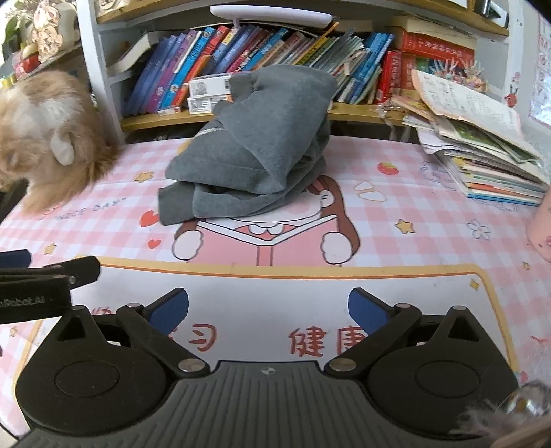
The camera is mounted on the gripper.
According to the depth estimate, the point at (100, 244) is 0.281 m from the camera.
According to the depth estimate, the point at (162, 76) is 0.485 m from the camera.
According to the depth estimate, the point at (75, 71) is 0.386 m from the camera.
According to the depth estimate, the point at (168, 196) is 0.312 m from the camera.
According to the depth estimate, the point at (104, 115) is 0.456 m from the camera.
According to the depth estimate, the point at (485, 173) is 0.297 m from the camera.
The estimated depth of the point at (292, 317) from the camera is 0.205 m.
